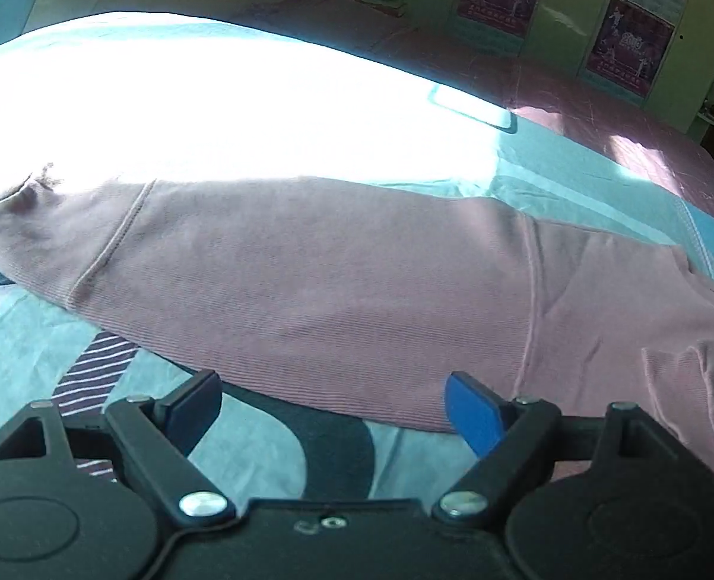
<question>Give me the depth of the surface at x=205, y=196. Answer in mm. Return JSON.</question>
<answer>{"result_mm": 292}</answer>
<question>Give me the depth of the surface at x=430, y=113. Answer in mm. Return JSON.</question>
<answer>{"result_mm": 449}</answer>
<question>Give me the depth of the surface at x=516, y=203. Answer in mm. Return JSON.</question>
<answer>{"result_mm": 365}</answer>
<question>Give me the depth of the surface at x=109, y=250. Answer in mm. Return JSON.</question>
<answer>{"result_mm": 240}</answer>
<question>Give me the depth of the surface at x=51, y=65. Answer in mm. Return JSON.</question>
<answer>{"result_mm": 374}</answer>
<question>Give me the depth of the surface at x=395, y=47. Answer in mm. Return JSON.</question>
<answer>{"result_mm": 1447}</answer>
